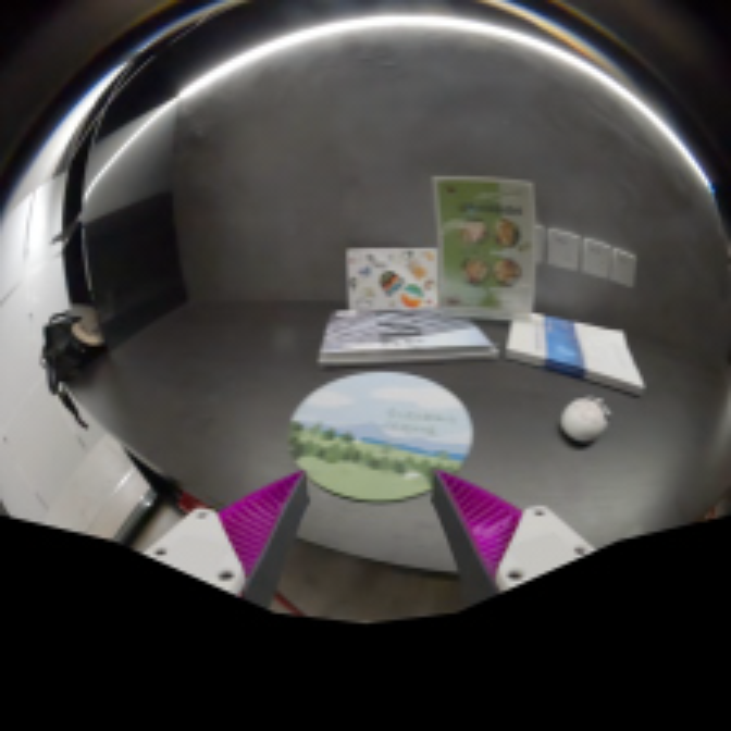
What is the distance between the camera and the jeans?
no jeans in this image
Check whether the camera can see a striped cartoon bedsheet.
no
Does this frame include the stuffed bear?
no
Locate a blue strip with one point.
(x=575, y=347)
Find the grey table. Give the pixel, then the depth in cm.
(x=197, y=376), 46.0 cm
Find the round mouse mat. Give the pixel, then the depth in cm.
(x=383, y=435), 32.1 cm
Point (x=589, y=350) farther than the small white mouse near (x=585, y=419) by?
16.0 cm
